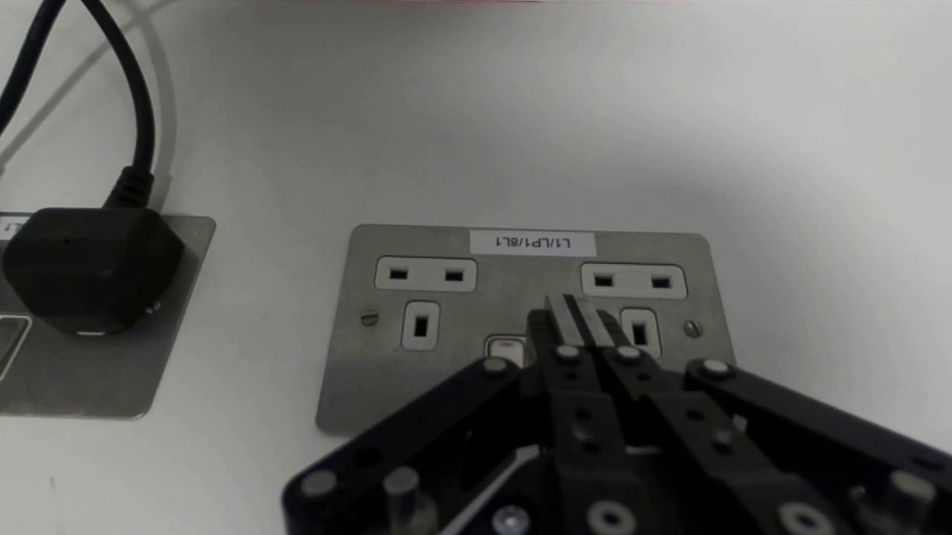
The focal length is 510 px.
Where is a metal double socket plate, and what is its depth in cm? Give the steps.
Position in the image: (387, 371)
Endpoints: (331, 334), (711, 263)
Span in the image = √((711 - 331)² + (334 - 263)²) = 387 px
True span ≈ 15.1 cm
Depth = focal length · true span / span in the image = 510 · 15.1 / 387 = 19.9 cm
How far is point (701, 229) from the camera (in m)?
0.212
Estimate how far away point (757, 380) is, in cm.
11.4
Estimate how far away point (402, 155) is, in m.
0.235
